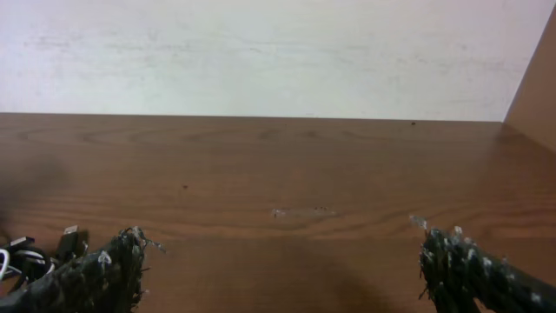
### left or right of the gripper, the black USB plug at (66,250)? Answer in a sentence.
In the photo, the black USB plug at (66,250) is found to the left of the gripper.

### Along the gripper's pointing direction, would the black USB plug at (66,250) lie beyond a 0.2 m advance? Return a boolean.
false

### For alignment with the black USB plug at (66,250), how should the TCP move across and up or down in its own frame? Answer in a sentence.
Aligning the claw with the black USB plug at (66,250) in the gripper's own frame takes 0.209 m to the left and 0.131 m down.

